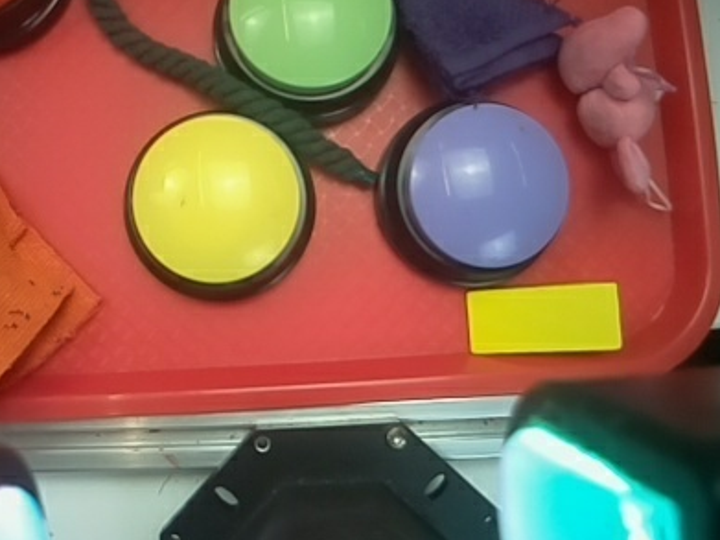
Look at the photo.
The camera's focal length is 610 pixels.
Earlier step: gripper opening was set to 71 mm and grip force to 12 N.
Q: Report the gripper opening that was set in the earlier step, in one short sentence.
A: The gripper opening was set to 71 mm.
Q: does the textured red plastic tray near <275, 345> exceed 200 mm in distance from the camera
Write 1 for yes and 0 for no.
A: 1
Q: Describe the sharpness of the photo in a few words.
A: Slightly soft and grainy.
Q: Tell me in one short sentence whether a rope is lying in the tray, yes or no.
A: Yes, a dark green rope is lying in the tray.
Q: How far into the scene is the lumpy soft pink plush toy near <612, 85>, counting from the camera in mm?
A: 279 mm
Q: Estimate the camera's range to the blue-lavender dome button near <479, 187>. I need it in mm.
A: 272 mm
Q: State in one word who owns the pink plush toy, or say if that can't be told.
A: Unknown
